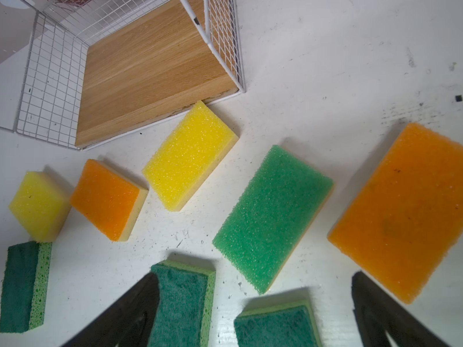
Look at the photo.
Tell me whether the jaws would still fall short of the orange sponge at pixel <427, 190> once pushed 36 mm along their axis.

Yep.

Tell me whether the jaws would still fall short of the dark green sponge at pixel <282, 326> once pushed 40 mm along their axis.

Nope.

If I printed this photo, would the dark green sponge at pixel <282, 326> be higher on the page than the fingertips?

Nope.

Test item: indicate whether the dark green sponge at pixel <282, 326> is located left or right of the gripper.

Right.

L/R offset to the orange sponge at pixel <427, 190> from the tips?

Right: 5.2 in.

